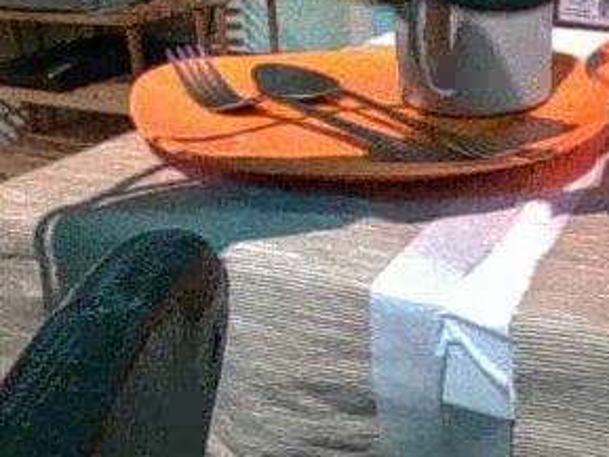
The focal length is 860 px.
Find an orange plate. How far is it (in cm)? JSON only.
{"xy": [374, 116], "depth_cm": 40.0}
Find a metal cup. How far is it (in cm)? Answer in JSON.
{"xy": [477, 41], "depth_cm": 39.3}
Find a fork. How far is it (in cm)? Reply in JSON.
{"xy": [197, 74], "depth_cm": 44.0}
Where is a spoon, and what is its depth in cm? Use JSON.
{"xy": [289, 78], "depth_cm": 45.7}
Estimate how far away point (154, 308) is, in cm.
7.8
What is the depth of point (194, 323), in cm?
8.7
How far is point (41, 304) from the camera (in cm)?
31.8
